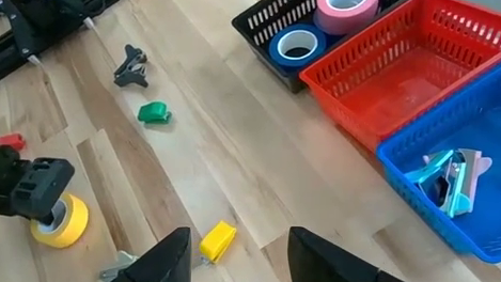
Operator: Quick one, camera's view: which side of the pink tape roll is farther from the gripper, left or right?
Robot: Right.
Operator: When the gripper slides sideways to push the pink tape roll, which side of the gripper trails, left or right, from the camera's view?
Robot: Left.
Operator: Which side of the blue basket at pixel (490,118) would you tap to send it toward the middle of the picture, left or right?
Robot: Right.
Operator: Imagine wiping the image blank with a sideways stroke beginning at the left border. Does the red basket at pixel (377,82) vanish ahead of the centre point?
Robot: No.
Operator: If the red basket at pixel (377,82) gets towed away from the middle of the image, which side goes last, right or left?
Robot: Left.
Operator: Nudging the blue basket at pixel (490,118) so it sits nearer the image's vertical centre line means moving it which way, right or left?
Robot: Left.
